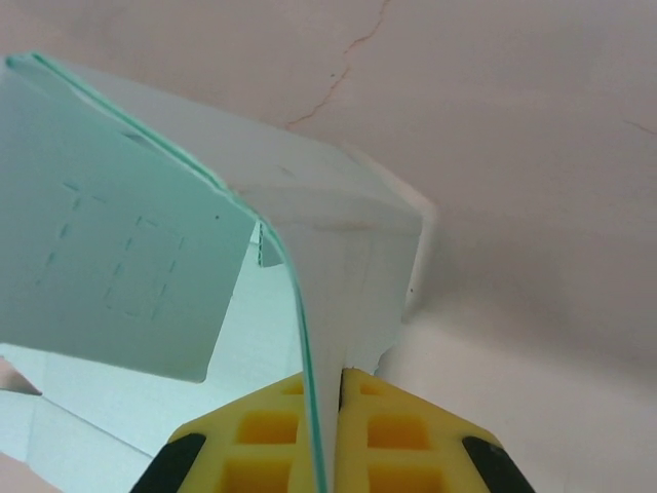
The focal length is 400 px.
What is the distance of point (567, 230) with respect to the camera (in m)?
0.122

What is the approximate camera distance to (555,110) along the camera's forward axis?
0.124 m

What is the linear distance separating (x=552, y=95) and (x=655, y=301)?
0.068 m

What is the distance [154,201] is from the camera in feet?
0.418

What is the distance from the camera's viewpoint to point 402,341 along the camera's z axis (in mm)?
140

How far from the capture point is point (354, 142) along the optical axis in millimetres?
150

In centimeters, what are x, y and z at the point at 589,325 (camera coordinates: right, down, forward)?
(7.8, 2.3, 11.8)

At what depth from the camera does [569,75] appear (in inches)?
4.86

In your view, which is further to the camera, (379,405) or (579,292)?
(579,292)

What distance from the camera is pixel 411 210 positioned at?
0.446ft

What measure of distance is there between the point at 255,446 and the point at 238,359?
0.359 feet

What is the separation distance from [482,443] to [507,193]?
8.9 cm

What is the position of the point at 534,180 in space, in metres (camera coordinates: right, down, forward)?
(0.065, -0.021, 0.126)

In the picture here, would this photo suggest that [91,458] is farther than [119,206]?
Yes

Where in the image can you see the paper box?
(114, 248)

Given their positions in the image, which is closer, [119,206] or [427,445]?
[427,445]

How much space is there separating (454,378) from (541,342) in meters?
0.029

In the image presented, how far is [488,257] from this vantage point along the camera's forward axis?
0.130 metres
